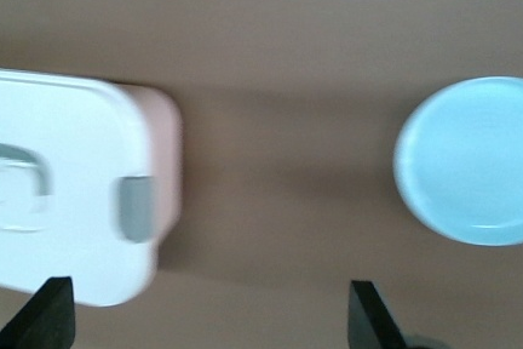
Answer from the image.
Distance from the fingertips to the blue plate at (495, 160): 435 mm.
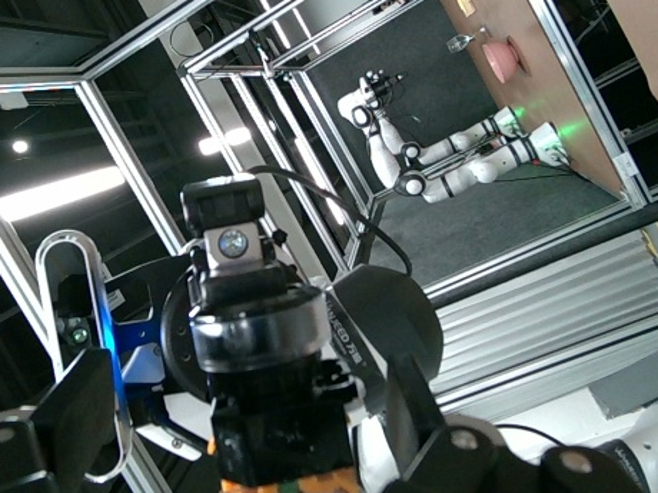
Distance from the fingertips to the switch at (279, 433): 27 mm.
